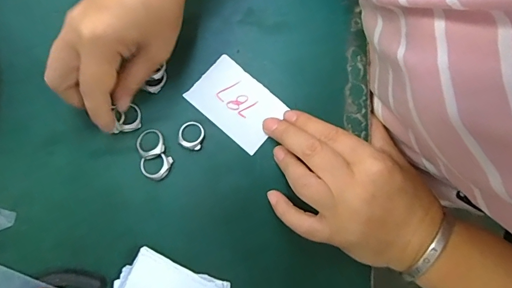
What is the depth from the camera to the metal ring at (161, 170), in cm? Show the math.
Edges: (139, 164), (173, 164)
True size parallel to the image plane ≈ 2.6 cm
Size in pixels = 173 - 139 = 34 px
Focal length ≈ 370 px
Distance = focal length * true size / size in pixels = 370 * 2.6 / 34 = 28.3 cm
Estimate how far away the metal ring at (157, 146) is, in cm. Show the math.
Edges: (150, 129), (150, 157)
True size parallel to the image plane ≈ 2.3 cm
Size in pixels = 157 - 129 = 28 px
Distance = focal length * true size / size in pixels = 370 * 2.3 / 28 = 30.4 cm
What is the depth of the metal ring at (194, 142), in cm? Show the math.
Edges: (192, 121), (192, 151)
True size parallel to the image plane ≈ 2.4 cm
Size in pixels = 151 - 121 = 30 px
Distance = focal length * true size / size in pixels = 370 * 2.4 / 30 = 29.6 cm
